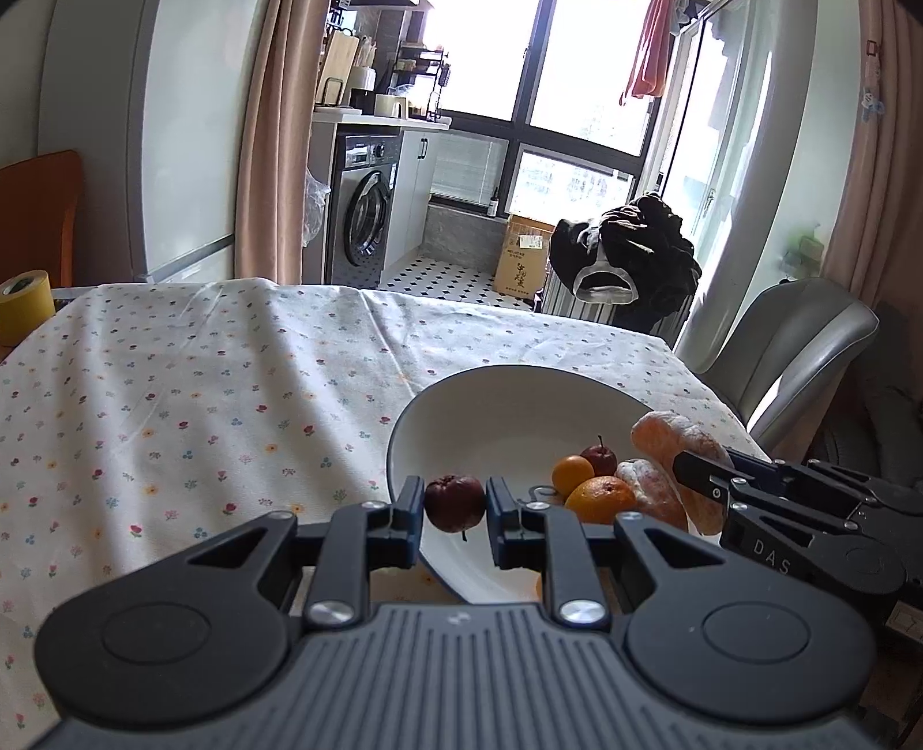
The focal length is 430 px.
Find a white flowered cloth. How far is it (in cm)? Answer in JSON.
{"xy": [202, 375], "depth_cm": 28.2}
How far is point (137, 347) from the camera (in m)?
0.29
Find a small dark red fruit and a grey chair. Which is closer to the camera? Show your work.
Small dark red fruit: pixel (454, 502), depth ≈ 13.7 cm
Grey chair: pixel (796, 352), depth ≈ 82.5 cm
Compare the depths: 13.7 < 82.5
Closer: small dark red fruit
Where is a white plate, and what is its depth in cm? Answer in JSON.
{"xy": [496, 404], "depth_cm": 28.3}
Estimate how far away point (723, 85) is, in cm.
129.6
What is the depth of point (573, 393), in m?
0.30
